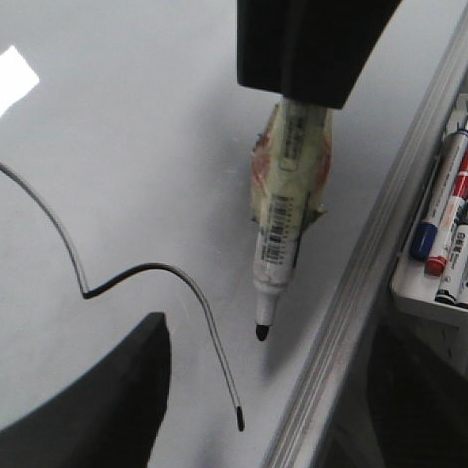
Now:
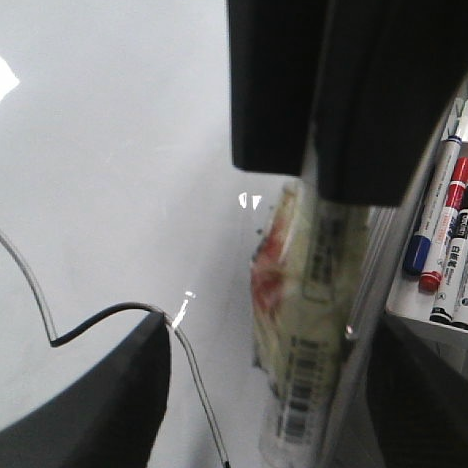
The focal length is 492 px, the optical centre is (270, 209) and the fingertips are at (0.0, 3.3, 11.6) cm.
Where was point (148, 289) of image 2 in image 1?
[170, 248]
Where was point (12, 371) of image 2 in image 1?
[49, 318]
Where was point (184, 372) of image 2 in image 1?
[201, 325]
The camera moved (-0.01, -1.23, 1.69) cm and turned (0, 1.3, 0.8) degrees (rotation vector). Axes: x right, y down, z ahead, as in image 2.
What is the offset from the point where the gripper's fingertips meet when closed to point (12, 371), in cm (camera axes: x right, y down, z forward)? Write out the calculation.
Match in image 1: (49, 318)
Lens distortion: small
Corrected for the turn = (49, 318) rotated by (0, -1.3, -0.8) degrees = (37, 322)
Parallax in y = 322 - 371 = -49 px
Pixels from centre = 322 - 209 = 113 px
Depth = (focal length · move down - pixels from centre · move ahead) / parallax = (492 · (-1.23) - 113 · 1.69) / (-49) = (-605.16 - 190.97) / (-49) = -796.13 / (-49) = 16.2 cm
Right of the camera = (x - centre x) · depth / focal length = (12 - 270) · 16.2 / 492 = -8.5 cm
Down from the camera = (y - centre y) · depth / focal length = (371 - 209) · 16.2 / 492 = 5.3 cm
Offset = (right, down, depth) - fingertips = (-8.5, 5.3, 16.2) - (0.0, 3.3, 11.6) = (-8.5, 2.0, 4.6) cm
Between the fingers? no
